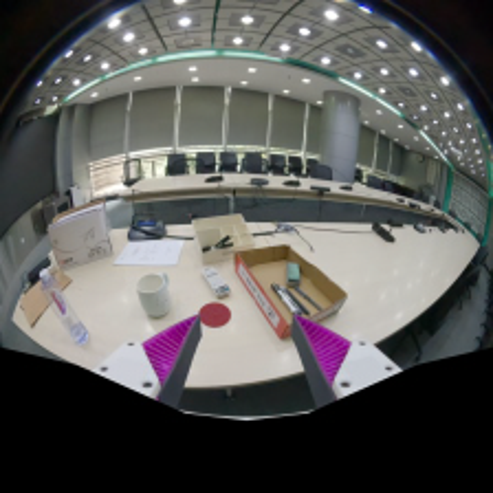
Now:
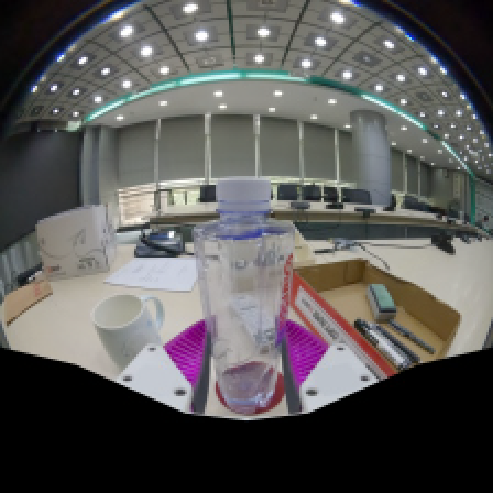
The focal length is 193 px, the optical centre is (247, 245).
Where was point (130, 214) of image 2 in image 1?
[100, 185]
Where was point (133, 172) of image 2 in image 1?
[103, 145]
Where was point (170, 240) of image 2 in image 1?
[154, 226]
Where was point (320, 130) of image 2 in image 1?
[291, 103]
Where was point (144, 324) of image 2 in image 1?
[164, 288]
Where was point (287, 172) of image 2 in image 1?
[253, 141]
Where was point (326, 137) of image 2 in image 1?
[297, 110]
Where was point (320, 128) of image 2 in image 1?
[291, 101]
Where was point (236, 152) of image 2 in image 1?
[204, 122]
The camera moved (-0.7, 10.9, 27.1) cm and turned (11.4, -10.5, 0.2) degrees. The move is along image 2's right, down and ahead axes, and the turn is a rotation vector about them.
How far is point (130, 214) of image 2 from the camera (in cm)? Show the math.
In image 1: (100, 185)
Lens distortion: too large to triangulate
Depth by eye ≈ 475.8 cm
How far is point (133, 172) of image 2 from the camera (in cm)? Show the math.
In image 1: (103, 145)
Lens distortion: too large to triangulate
Depth by eye ≈ 434.3 cm
